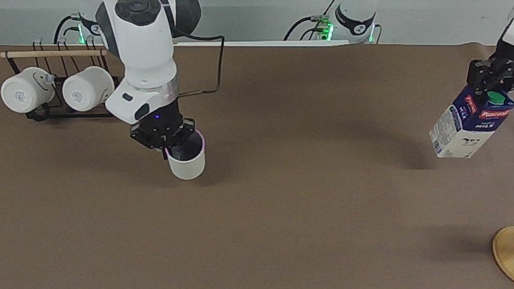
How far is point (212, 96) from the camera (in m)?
1.14
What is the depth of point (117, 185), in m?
0.97
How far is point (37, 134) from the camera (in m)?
1.05
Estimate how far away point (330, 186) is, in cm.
97.9
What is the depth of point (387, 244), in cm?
89.8
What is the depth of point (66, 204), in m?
0.94
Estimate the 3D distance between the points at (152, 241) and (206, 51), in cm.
59.2
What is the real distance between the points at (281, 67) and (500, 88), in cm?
56.7
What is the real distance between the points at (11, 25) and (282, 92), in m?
1.46
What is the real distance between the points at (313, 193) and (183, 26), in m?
0.50
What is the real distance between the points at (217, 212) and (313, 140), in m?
0.31
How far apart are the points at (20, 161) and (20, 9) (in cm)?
113.2
